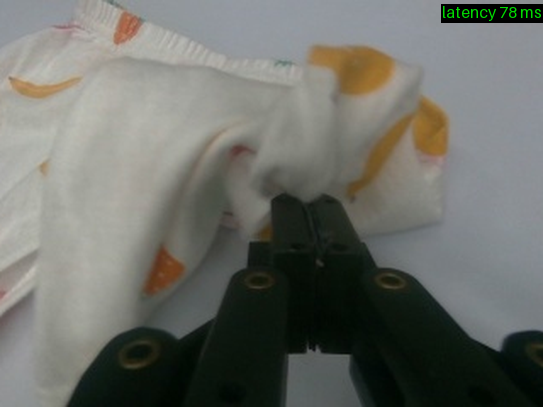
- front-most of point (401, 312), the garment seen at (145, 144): point (401, 312)
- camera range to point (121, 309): 9.5 cm
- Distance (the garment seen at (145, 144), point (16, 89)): 13.5 cm
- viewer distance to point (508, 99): 17.9 cm
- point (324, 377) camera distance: 12.3 cm
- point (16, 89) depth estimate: 18.7 cm
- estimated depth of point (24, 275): 13.5 cm
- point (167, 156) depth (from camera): 9.9 cm
